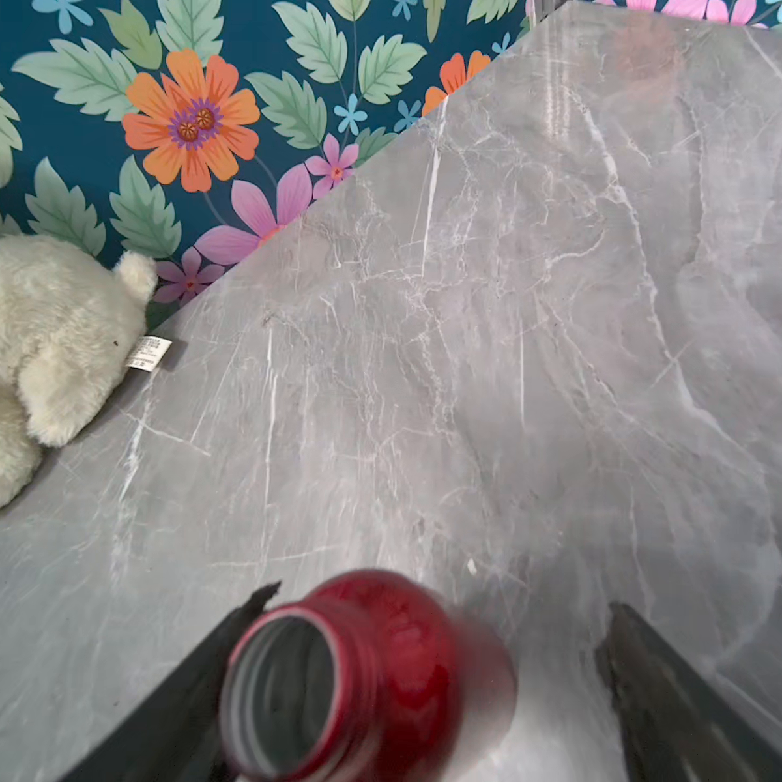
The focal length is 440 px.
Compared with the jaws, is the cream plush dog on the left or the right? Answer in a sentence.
With the gripper as reference, the cream plush dog sits to the left.
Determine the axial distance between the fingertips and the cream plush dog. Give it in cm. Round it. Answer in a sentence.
The remaining forward travel before the fingers are even with the cream plush dog is 19 cm.
